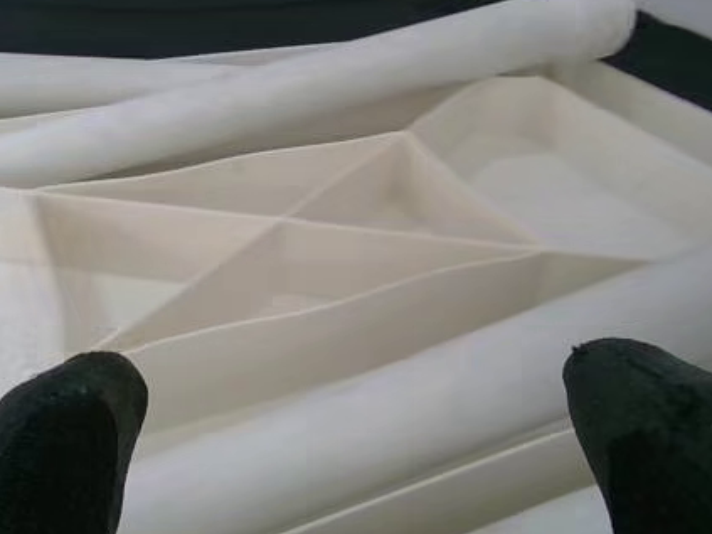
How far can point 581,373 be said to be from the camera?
0.098m

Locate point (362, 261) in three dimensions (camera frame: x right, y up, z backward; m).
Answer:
(0.002, 0.002, -0.262)

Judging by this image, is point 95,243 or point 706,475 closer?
point 706,475

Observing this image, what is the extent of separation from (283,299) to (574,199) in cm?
16.8

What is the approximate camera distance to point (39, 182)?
0.288 meters

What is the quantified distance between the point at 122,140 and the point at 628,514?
275mm

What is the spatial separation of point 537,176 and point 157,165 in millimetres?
192

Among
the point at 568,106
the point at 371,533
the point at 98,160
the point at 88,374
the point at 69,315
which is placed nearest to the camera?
the point at 88,374

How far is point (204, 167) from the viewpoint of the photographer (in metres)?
0.309

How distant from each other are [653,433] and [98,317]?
208 millimetres

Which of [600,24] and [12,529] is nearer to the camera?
[12,529]

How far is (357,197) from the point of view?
1.028ft

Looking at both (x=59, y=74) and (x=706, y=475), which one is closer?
(x=706, y=475)

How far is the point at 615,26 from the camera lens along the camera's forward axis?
411 mm

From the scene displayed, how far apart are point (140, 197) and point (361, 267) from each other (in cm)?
10.4

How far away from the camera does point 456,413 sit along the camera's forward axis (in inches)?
7.42

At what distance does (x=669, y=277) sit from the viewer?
0.216m

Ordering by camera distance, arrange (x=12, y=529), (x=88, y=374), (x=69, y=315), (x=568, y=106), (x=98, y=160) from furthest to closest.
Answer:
(x=568, y=106) > (x=98, y=160) > (x=69, y=315) > (x=88, y=374) > (x=12, y=529)

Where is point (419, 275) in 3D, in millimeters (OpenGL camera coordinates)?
(23, -3, -254)

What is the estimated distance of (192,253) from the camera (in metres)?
0.265

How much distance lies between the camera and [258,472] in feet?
0.578

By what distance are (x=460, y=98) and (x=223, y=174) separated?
0.146 meters

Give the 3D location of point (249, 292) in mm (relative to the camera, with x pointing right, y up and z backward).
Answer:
(-40, -10, -253)
